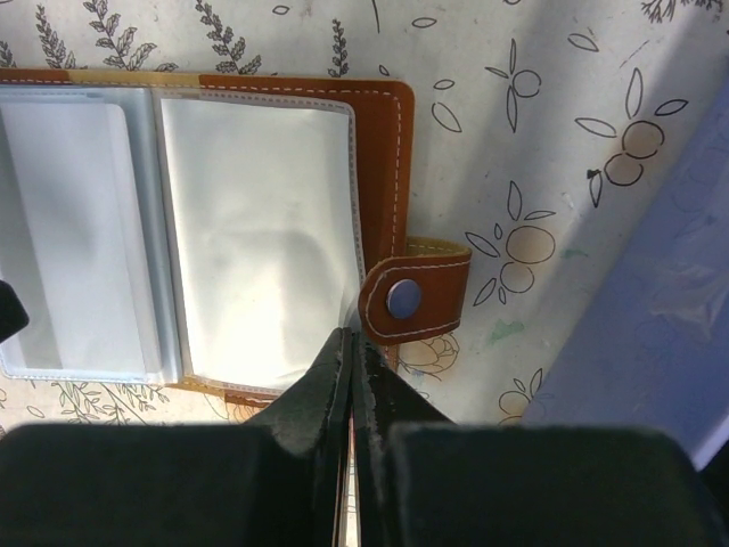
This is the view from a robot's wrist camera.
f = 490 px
I'd like to know the distance between the spot at <649, 405> and the spot at <186, 481>. In cm, please. Format: JSON Answer: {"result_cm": 9.2}
Report the depth difference of the spot at <219, 215> with respect to the spot at <649, 405>. In cm, please. Format: JSON Answer: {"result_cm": 4.9}
Can you see whether the spot at <87, 127> or the spot at <186, 481> is farther from the camera? Format: JSON Answer: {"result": "spot at <87, 127>"}
Please compute the straight-line distance between the spot at <230, 260> and the spot at <139, 202>. In cm, please. Format: JSON Answer: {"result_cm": 3.1}
Of the spot at <139, 202> and the spot at <635, 30>, which has the smaller depth? Format: JSON Answer: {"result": "spot at <635, 30>"}
What's the camera's distance to the spot at <230, 260>? In cm, please. Format: JSON Answer: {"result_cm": 14.8}
